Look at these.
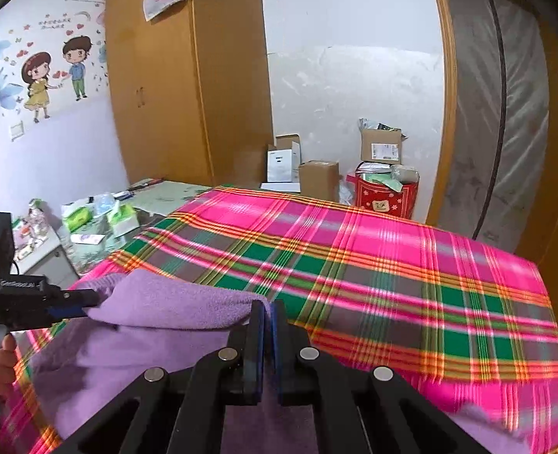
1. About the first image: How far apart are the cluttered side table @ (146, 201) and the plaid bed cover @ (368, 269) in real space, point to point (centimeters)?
90.2 cm or so.
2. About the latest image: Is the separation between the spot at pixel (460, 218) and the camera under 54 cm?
no
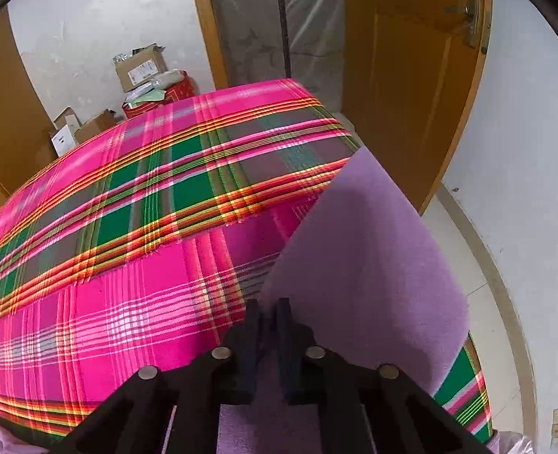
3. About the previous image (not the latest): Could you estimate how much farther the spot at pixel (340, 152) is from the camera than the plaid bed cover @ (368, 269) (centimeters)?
Close to 93.1 cm.
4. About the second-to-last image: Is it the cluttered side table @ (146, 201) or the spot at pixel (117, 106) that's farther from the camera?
The spot at pixel (117, 106).
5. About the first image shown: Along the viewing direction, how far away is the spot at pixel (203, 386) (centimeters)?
Maybe 5.7 cm.
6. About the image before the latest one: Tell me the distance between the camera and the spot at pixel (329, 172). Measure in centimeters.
Depth: 107.3 cm.
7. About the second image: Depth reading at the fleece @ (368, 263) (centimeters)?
The camera is 13.8 cm from the fleece @ (368, 263).
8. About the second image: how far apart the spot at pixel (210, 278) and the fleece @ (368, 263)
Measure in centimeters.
Estimated: 9.9 cm.
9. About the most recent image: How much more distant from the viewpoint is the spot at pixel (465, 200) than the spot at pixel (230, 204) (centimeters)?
The gap is 71.5 cm.
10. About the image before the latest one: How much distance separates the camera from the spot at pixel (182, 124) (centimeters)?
That's 91.7 cm.
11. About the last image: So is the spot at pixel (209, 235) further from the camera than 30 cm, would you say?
no
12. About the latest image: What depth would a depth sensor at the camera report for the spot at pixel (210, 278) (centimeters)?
That's 14.6 cm.
